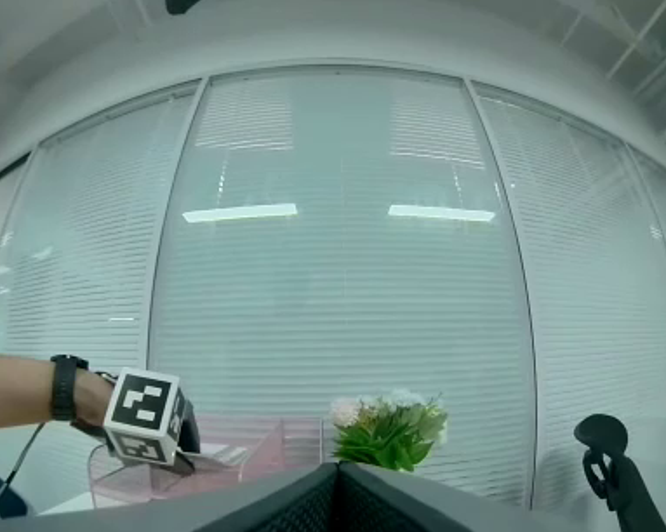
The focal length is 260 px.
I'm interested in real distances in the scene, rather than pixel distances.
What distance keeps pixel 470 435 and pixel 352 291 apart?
487mm

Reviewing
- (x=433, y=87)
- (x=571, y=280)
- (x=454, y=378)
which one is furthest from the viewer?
(x=433, y=87)

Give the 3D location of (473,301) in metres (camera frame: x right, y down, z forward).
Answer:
(0.384, 0.085, 0.658)

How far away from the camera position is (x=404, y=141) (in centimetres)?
87.0

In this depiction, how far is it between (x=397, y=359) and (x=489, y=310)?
0.301 metres

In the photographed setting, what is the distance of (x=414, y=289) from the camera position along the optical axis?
2.191 feet

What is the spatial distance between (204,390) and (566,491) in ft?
3.639

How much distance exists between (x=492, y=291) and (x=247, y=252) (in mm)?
689

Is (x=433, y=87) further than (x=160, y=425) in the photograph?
Yes

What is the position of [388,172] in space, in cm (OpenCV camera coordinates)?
(16.9, -29.3, 81.3)

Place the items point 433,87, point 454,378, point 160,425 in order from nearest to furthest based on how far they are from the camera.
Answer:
point 160,425 → point 454,378 → point 433,87

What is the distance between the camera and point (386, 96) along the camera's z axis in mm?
970

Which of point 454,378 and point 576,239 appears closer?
point 454,378

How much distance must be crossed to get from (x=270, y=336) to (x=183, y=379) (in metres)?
0.260

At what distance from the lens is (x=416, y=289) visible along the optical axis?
668 mm

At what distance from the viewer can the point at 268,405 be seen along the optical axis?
555 millimetres

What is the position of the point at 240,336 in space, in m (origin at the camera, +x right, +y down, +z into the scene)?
(-0.233, 0.170, 0.620)

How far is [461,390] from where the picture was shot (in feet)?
1.865

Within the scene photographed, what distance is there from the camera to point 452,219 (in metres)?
0.754

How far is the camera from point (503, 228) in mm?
750

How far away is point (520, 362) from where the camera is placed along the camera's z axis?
1.950ft

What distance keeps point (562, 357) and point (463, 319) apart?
1.198 feet

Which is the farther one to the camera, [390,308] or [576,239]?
[576,239]
